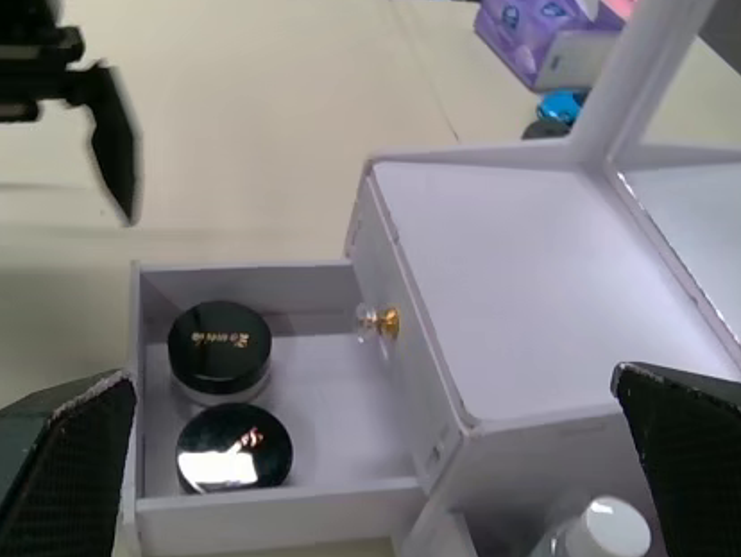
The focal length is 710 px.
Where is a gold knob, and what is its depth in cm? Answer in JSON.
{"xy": [380, 323], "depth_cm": 31.0}
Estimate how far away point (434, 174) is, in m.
0.343
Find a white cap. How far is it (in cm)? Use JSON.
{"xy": [607, 538], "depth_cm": 23.3}
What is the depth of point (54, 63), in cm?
29.2
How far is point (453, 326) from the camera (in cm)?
27.7
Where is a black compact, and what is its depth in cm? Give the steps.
Position in the image: (233, 448)
Edge pixels: (177, 453), (290, 441)
Size in pixels = sqrt((290 - 177)^2 + (453 - 441)^2) = 114 px
Actual size: about 5.1 cm
Distance = focal length * actual size / size in pixels = 710 * 5.1 / 114 = 31.8 cm
